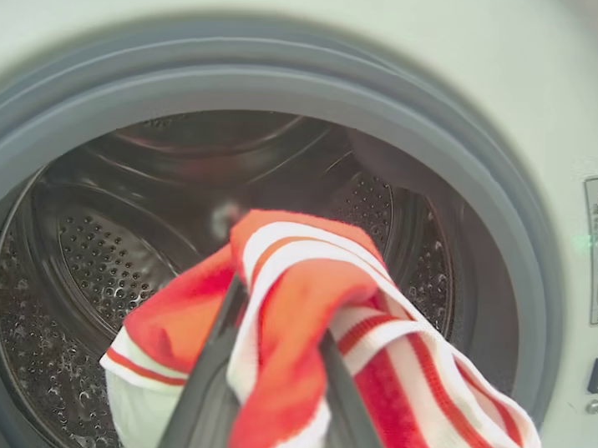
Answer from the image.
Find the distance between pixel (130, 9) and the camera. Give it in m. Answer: 0.133 m
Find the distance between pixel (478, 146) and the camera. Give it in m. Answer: 0.163 m
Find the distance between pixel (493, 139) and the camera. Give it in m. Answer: 0.167 m
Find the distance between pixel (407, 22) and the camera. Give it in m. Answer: 0.149 m
